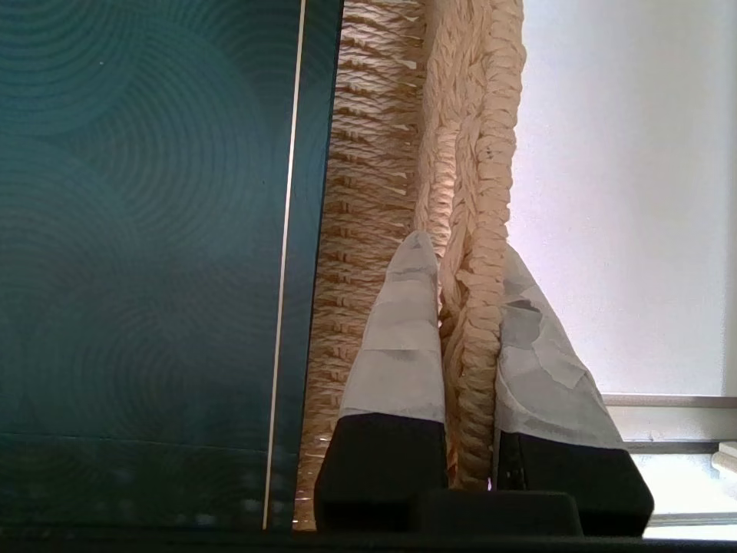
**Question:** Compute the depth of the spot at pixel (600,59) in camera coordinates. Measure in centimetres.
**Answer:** 25.9 cm

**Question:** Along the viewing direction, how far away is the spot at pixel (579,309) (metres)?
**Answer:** 0.254 m

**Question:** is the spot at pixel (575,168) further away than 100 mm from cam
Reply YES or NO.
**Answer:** YES

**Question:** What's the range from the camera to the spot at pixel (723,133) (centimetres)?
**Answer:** 26.1 cm

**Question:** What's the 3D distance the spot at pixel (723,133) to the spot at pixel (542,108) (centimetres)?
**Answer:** 10.8 cm

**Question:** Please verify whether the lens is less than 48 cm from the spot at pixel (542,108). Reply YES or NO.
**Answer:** YES

